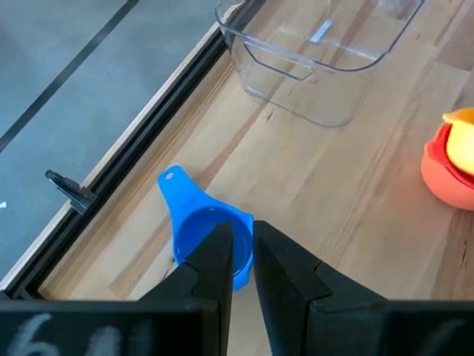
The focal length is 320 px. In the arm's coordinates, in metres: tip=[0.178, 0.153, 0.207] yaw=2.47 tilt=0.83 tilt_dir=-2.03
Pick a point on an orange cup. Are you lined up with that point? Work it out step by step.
Orange cup: at (469, 193)
Where the gripper would land if lowered vertically: (278, 301)
Gap right in the image ≈ 0.165 m
Gap up in the image ≈ 0.075 m
Image right, in the arm's axes = (cos(yaw), sin(yaw)) = (cos(2.47), sin(2.47)) = (-0.783, 0.622)
Image up, in the arm's axes = (-sin(yaw), cos(yaw)) = (-0.622, -0.783)
Move = gap right × image right + gap up × image up = 0.165 × (-0.783, 0.622) + 0.075 × (-0.622, -0.783) = (-0.176, 0.044) m
New position = tip + move = (0.178, 0.153) + (-0.176, 0.044) = (0.002, 0.197) m
Distance to move = √((-0.176)² + 0.044²) = 0.181 m
Lined up (within 0.02 m)? 0.181 ≥ 0.02, so no
